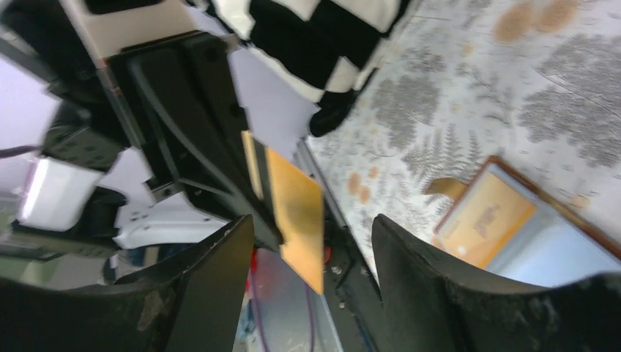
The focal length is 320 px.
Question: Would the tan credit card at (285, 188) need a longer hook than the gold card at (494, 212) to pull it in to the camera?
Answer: no

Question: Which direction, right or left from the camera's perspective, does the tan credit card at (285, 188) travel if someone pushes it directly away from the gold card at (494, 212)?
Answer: left

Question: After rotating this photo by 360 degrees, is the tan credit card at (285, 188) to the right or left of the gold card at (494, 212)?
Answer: left

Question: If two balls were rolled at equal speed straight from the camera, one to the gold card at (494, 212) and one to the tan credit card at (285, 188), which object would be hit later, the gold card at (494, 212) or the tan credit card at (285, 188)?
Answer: the gold card

